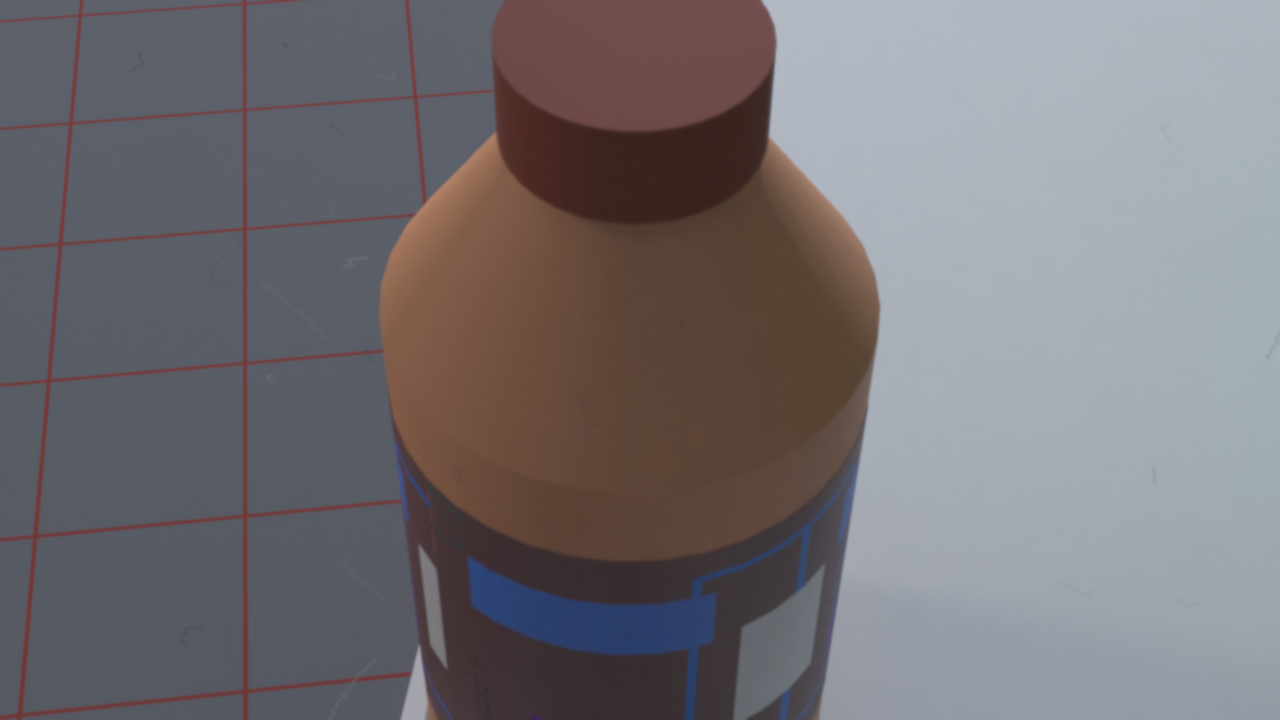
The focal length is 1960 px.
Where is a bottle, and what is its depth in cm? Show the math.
Location: (628, 381)
Endpoints: (385, 359), (874, 359)
Span in pixels = 874 - 385 = 489 px
True span ~ 5.7 cm
Depth = focal length * true span / span in pixels = 1960 * 5.7 / 489 = 22.8 cm
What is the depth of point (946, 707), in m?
0.302
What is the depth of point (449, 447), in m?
0.222
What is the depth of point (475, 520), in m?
0.229
